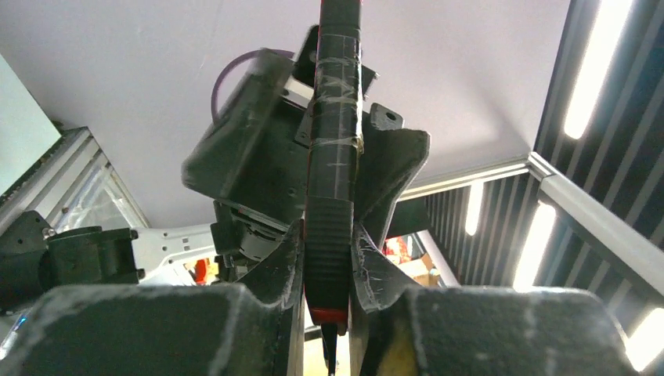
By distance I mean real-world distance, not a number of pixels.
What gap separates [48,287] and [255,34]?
0.452m

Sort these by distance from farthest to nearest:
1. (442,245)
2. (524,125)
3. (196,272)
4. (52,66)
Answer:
(442,245)
(196,272)
(524,125)
(52,66)

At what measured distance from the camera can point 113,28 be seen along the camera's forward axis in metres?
0.517

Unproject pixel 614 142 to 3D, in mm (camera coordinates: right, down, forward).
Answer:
(1602, -267, 1905)

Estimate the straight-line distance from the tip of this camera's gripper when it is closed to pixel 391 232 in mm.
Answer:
824

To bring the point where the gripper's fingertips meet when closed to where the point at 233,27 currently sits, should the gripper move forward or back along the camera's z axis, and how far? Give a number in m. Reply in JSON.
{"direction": "forward", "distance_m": 0.397}

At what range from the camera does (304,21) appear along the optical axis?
56.2 cm

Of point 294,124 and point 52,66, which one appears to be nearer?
point 294,124

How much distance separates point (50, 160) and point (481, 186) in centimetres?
357.0

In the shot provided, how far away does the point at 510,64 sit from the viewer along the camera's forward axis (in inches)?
26.86

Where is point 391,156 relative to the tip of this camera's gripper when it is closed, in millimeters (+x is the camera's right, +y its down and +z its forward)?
(30, -33, 12)

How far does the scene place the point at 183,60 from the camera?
22.15 inches

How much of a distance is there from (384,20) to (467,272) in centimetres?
408.7

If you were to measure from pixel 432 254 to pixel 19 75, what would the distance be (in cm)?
448.9

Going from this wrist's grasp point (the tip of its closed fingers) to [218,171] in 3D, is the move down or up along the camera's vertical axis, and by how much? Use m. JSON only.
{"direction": "up", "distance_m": 0.025}

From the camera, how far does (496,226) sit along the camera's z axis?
132.65 inches

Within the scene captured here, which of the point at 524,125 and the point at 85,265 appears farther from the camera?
the point at 524,125

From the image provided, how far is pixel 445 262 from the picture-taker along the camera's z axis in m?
4.419

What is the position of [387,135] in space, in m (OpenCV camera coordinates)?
(0.028, -0.028, 0.177)

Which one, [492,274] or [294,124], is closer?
[294,124]

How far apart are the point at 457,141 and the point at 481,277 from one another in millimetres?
3540

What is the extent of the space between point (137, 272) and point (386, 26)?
0.538 metres

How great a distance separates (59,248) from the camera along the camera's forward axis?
0.344 metres

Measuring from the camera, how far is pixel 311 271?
110mm

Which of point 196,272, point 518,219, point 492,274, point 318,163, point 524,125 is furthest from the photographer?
point 492,274

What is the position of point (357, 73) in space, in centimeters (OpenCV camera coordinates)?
(0.9, -4.3, 12.6)

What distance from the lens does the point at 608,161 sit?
6.463 ft
